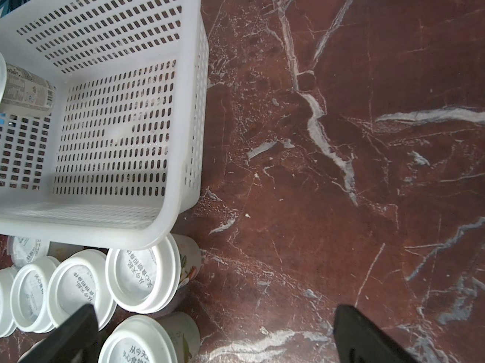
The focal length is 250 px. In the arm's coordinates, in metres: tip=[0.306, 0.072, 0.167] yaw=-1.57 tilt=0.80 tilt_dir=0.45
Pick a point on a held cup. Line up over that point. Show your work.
Held cup: at (18, 89)
Going straight down, the gripper lands at: (283, 273)
Offset right in the picture ≈ -0.283 m
Offset up in the picture ≈ 0.189 m
Picture right, in the arm's axes = (cos(yaw), sin(yaw)) = (cos(-1.57), sin(-1.57)) = (0.001, -1.000)
Picture up, in the arm's axes = (-sin(yaw), cos(yaw)) = (1.000, 0.001)
Move = offset right · picture right + offset up · picture up = -0.283 · (0.001, -1.000) + 0.189 · (1.000, 0.001) = (0.189, 0.283) m
Target = tip + move = (0.306, 0.072) + (0.189, 0.283) = (0.495, 0.355) m
Distance to move = √(0.189² + 0.283²) = 0.340 m
Lined up already (within 0.02 m)? 0.340 ≥ 0.02, so no
